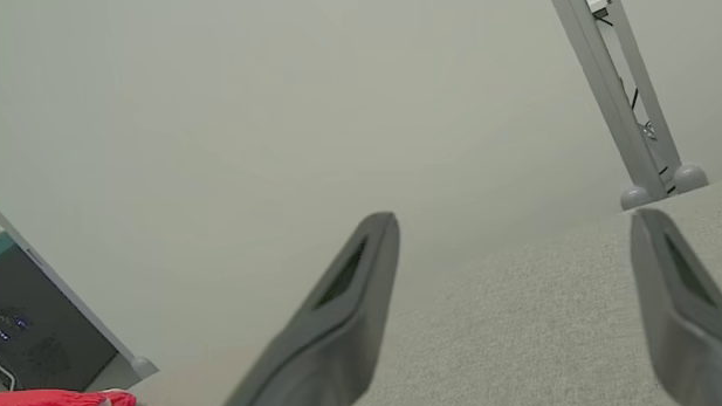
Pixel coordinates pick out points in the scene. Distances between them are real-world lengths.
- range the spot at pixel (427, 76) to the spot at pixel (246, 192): 33.6 cm
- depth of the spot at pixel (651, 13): 57.0 cm
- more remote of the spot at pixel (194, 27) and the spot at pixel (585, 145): The spot at pixel (194, 27)
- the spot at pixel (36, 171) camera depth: 102.3 cm
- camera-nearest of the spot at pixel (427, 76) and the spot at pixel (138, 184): The spot at pixel (427, 76)
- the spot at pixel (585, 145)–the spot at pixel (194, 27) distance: 51.5 cm
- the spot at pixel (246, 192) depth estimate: 89.6 cm
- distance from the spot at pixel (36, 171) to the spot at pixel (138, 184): 17.8 cm
